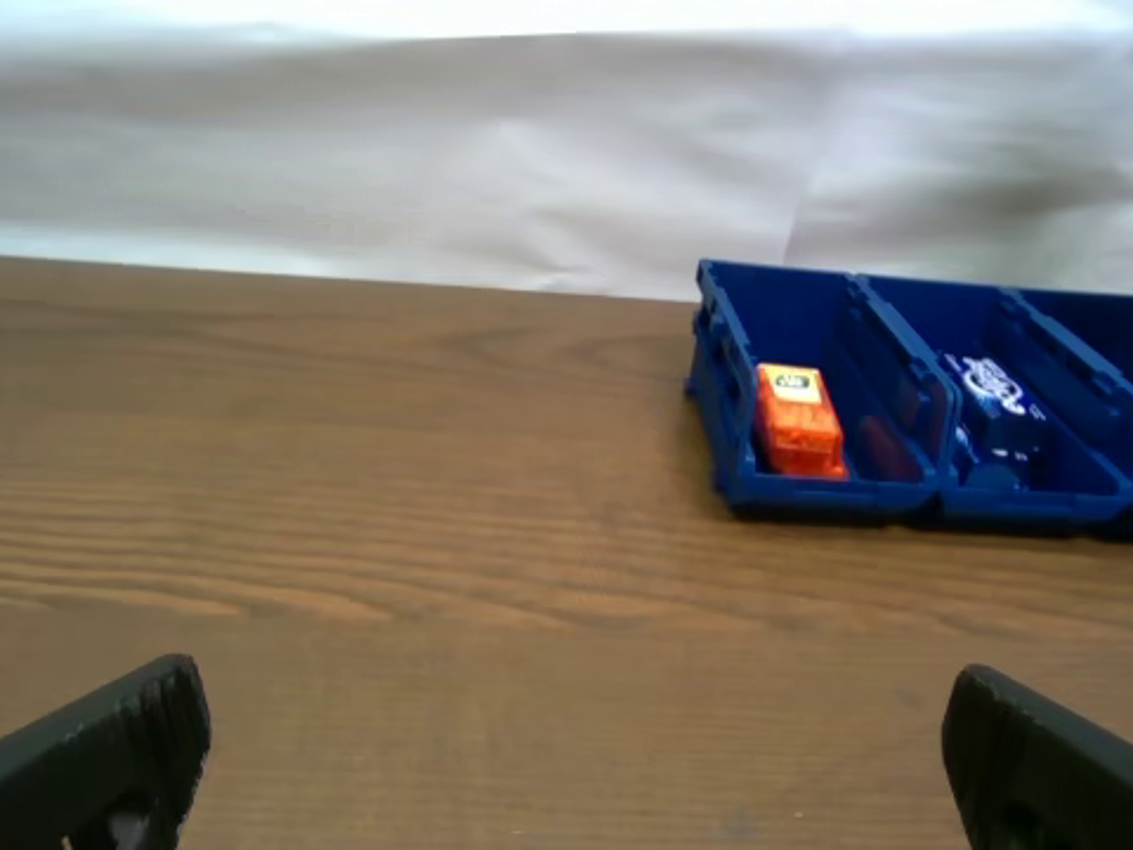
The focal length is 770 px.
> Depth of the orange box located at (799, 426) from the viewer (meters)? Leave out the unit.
0.393
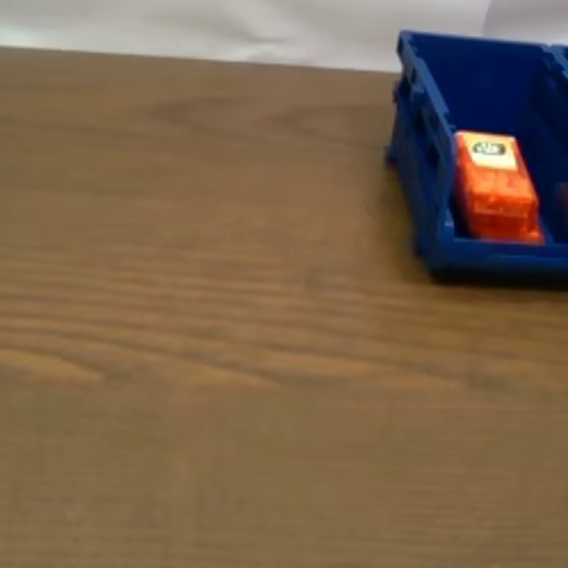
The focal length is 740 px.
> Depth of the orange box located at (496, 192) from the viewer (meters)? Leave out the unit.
0.392
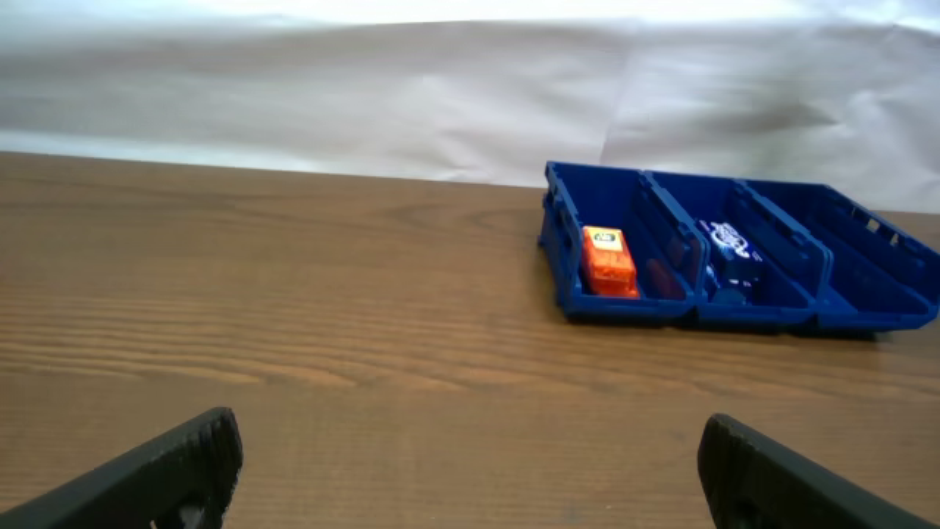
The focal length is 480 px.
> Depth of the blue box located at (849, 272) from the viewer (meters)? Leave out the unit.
0.440
